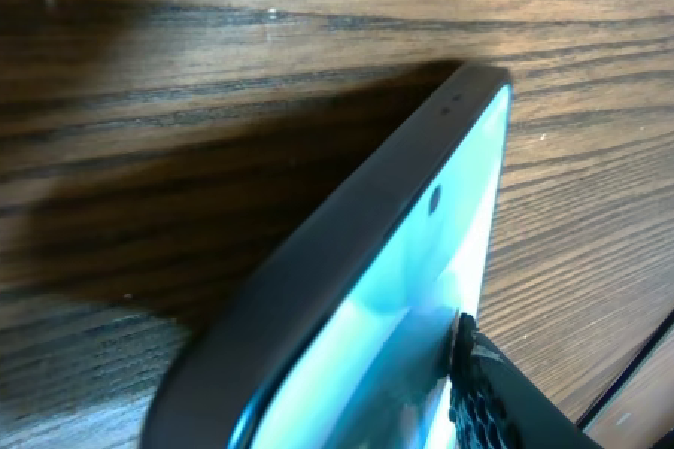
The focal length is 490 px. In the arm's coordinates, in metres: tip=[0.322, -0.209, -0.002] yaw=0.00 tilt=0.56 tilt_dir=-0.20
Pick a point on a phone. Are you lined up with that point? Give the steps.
Phone: at (404, 211)
Where the gripper would land: (379, 352)
Error right in the image ≈ -0.002 m
Error up in the image ≈ 0.041 m
Image right, in the arm's axes = (cos(yaw), sin(yaw)) = (cos(0.00), sin(0.00)) = (1.000, 0.000)
Image up, in the arm's axes = (-sin(yaw), cos(yaw)) = (0.000, 1.000)
Move = error right * image right + error up * image up = -0.002 * (1.000, 0.000) + 0.041 * (0.000, 1.000) = (-0.002, 0.041) m
Target = tip + move = (0.322, -0.209) + (-0.002, 0.041) = (0.320, -0.168) m
Distance to move = sqrt((-0.002)^2 + 0.041^2) = 0.041 m
Lined up (within 0.02 m)? 0.041 >= 0.02, so no
